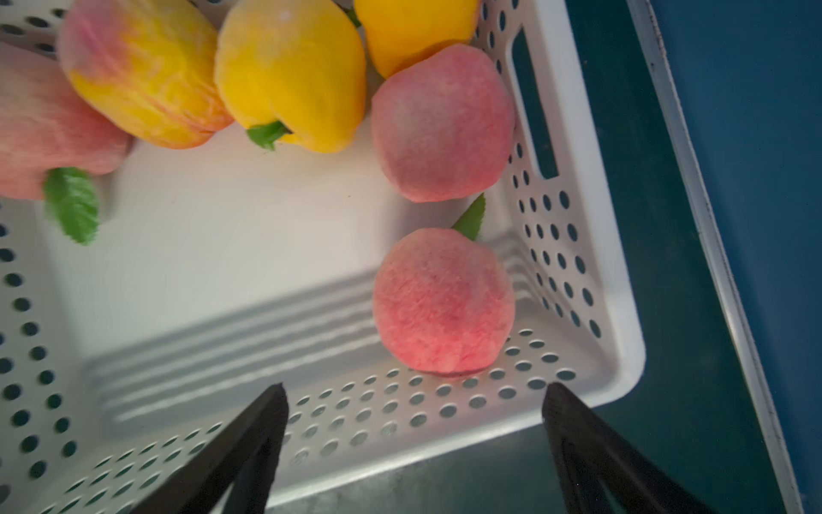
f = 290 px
If you cut out the yellow fruit at pixel <289, 72> and the pink peach at pixel <443, 290> and pasted them in a row reversing their left-to-right order, which would be leftmost, the pink peach at pixel <443, 290> or the yellow fruit at pixel <289, 72>? Answer: The pink peach.
Sliding the pink peach at pixel <443, 290> straight sideways in the image until it meets the yellow fruit at pixel <289, 72>, which direction would it travel: left or right? Answer: Left.
If this photo were printed and then turned round through a half circle, which side would the basket at pixel <212, 300> be on, right or left? Answer: Right.
